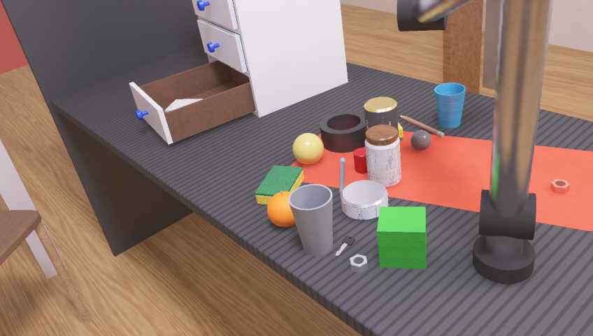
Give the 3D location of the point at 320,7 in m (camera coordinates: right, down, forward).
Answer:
(0.062, -0.411, 1.310)

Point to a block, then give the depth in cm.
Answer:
[402,237], 76.6 cm

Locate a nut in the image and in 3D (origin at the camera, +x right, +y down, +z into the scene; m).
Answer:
(356, 266), at (0.095, 0.154, 0.799)

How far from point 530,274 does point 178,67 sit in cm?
137.6

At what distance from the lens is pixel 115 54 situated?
178.7 cm

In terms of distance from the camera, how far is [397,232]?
2.501 ft

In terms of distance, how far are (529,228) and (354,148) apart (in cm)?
48.6

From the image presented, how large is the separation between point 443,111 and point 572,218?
0.375 m

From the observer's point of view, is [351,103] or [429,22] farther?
[351,103]

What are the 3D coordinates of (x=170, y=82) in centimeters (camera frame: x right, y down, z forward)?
(-35.5, -24.2, 144.6)

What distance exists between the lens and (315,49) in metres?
1.350

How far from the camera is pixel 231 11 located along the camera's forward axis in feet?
3.960

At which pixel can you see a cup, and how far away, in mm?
(449, 103), 1105 mm

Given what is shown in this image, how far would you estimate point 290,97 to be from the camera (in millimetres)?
1368

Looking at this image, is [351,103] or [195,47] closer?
[351,103]

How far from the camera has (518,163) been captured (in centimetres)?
62.7

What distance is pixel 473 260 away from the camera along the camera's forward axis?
30.30 inches

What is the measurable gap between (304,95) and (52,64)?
873mm

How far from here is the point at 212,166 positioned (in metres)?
1.159

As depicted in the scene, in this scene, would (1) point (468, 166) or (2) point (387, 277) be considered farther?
(1) point (468, 166)

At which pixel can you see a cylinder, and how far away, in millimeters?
(360,160), 1023 millimeters
